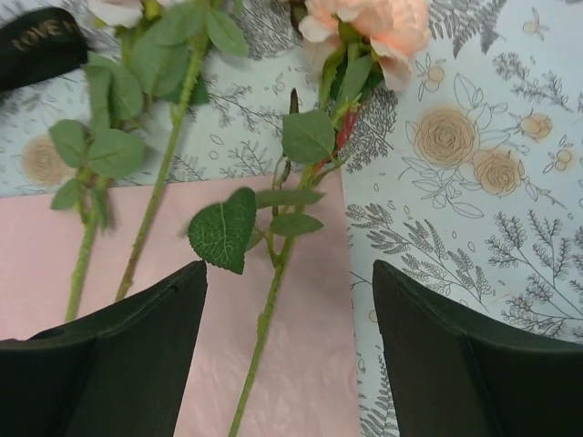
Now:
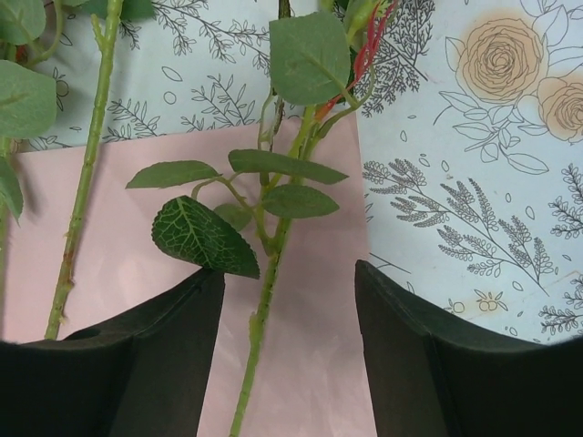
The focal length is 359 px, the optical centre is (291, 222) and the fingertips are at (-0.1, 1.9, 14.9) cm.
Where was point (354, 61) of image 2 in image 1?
[337, 137]
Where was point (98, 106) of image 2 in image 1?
[166, 159]
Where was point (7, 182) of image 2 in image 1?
[101, 205]
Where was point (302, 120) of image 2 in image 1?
[303, 173]
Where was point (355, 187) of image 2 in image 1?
[340, 221]
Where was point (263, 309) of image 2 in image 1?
[269, 308]
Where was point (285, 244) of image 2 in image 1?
[288, 260]
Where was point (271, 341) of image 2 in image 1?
[273, 337]
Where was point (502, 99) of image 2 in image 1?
[447, 164]
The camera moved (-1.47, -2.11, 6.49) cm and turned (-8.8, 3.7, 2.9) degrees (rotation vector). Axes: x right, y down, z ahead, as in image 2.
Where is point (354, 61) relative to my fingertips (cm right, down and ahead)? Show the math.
Match in image 1: (337, 137)
Lens distortion: small
With the camera's turn undone = (337, 137) rotated by (8.8, -3.7, -2.9) degrees = (309, 75)
Disparity in x = 309 - 354 = -45 px
Pixels from centre = 309 - 291 = 18 px
Depth = (focal length * move right - pixels from centre * move ahead) / disparity = (359 * (-1.47) - 18 * 6.49) / (-45) = (-527.73 - 116.82) / (-45) = -644.55 / (-45) = 14.3 cm
Right of the camera = (x - centre x) * depth / focal length = (354 - 291) * 14.3 / 359 = 2.5 cm
Down from the camera = (y - centre y) * depth / focal length = (61 - 222) * 14.3 / 359 = -6.4 cm
Offset = (right, down, depth) - fingertips = (2.5, -6.4, 14.3) - (-0.1, 1.9, 14.9) = (2.6, -8.3, -0.6) cm
Between the fingers? no
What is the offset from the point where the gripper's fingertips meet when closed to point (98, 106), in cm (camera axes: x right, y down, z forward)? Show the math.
Match in image 1: (166, 159)
Lens distortion: small
With the camera's turn undone = (166, 159) rotated by (8.8, -3.7, -2.9) degrees = (129, 105)
Disparity in x = 129 - 98 = 31 px
Pixels from centre = 129 - 291 = -162 px
Depth = (focal length * move right - pixels from centre * move ahead) / disparity = (359 * (-1.47) - (-162) * 6.49) / 31 = (-527.73 - (-1051.38)) / 31 = 523.65 / 31 = 16.9 cm
Right of the camera = (x - centre x) * depth / focal length = (98 - 291) * 16.9 / 359 = -9.1 cm
Down from the camera = (y - centre y) * depth / focal length = (106 - 222) * 16.9 / 359 = -5.5 cm
Offset = (right, down, depth) - fingertips = (-9.1, -5.5, 16.9) - (-0.1, 1.9, 14.9) = (-9.0, -7.4, 2.0) cm
Between the fingers? no
